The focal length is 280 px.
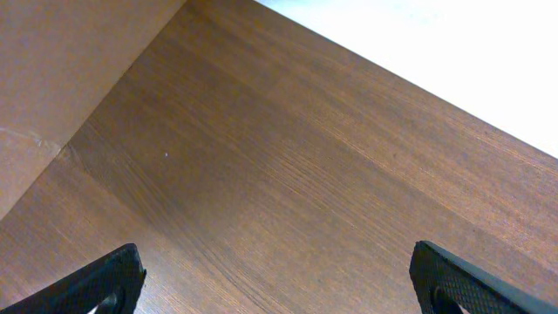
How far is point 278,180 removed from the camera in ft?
1.450

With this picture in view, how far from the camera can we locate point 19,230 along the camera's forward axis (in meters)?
0.464

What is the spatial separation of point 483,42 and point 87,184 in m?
0.691

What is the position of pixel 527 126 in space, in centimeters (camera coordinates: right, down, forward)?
(36.2, -4.5, 41.1)

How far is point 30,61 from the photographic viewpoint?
38.2 centimetres

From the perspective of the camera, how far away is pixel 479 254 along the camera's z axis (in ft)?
1.274

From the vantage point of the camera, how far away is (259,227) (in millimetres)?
427

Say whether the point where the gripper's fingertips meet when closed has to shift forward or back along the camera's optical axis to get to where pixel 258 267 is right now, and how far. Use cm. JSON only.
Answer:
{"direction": "forward", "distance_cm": 31.8}

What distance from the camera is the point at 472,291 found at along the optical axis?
6.7 centimetres

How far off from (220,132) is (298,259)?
237 mm

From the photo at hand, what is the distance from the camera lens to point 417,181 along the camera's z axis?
0.421 metres

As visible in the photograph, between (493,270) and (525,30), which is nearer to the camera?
(493,270)

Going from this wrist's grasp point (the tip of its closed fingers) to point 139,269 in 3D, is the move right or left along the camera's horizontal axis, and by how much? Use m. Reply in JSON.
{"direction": "left", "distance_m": 0.047}

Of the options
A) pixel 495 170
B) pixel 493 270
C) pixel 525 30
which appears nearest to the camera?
pixel 493 270

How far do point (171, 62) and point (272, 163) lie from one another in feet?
0.885

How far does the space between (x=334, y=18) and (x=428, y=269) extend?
1.613ft

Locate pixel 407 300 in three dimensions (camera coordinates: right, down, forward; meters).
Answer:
(0.174, 0.195, 0.383)

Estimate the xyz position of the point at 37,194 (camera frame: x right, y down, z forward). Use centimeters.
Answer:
(-41.4, 6.2, 47.7)

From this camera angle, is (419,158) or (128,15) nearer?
(419,158)

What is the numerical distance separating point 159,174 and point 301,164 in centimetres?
23.2

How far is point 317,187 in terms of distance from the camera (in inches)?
17.05

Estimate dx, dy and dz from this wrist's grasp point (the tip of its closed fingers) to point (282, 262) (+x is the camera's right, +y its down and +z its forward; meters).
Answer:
(0.005, 0.118, 0.316)

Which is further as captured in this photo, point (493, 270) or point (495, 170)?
point (495, 170)

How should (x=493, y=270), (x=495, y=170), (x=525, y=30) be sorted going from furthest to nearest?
1. (x=525, y=30)
2. (x=495, y=170)
3. (x=493, y=270)

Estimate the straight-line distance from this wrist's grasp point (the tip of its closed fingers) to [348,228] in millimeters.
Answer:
342

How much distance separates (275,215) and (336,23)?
34.2cm

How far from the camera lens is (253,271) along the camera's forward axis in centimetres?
41.2
